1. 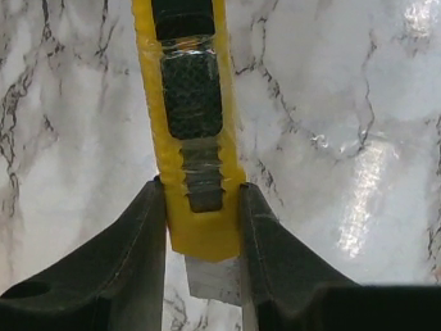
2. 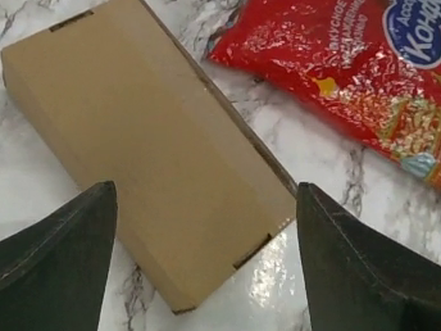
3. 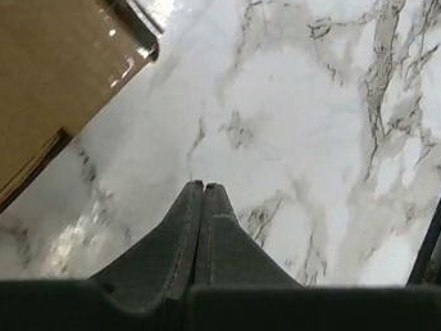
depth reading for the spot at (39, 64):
11.8 cm.
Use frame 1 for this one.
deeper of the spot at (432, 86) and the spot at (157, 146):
The spot at (432, 86).
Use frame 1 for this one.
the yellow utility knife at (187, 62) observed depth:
12.2 cm.
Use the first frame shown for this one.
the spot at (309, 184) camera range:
23.1 cm.
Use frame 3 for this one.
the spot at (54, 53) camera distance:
11.9 cm.
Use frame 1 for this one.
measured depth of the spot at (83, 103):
22.9 cm.
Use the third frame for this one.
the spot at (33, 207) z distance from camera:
17.9 cm.
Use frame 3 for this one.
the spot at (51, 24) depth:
11.8 cm.
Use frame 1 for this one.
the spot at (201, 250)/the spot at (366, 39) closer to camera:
The spot at (201, 250).
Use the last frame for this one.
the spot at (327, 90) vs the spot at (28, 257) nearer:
The spot at (28, 257).
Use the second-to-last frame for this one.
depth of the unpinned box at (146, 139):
29.1 cm.
